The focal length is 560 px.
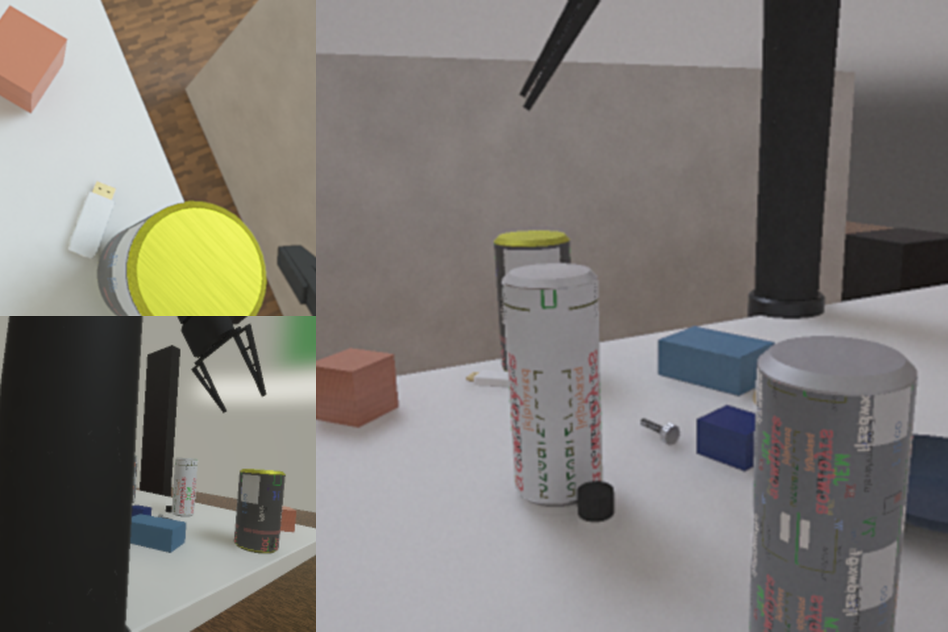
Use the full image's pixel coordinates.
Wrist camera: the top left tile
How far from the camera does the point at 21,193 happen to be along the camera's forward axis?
37.2 cm

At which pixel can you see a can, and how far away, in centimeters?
[185,274], 26.2 centimeters

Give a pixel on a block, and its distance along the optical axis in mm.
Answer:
[19, 58], 347 mm

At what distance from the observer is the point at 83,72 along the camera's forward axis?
1.315ft

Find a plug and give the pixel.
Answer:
(92, 221)

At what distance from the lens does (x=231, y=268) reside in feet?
0.88

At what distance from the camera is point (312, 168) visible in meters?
0.78

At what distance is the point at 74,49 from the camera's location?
40.3cm

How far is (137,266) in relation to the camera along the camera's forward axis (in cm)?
25.8

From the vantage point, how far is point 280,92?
30.84 inches

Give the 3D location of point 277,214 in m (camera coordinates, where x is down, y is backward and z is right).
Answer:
(0.088, -0.917, 0.182)

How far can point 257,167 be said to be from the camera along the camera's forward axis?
924 millimetres

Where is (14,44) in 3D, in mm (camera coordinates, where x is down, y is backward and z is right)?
(-72, -348, -91)
